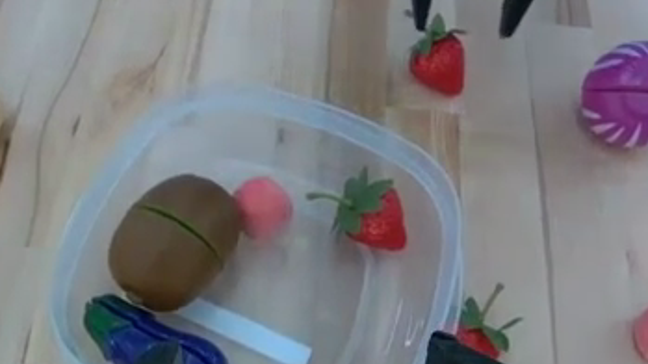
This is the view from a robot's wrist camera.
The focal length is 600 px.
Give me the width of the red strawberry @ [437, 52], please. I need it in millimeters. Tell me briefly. It's about 29 mm across.
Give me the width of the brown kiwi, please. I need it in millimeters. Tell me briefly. It's about 65 mm across.
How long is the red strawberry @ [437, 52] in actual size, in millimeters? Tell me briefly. 42 mm end to end.
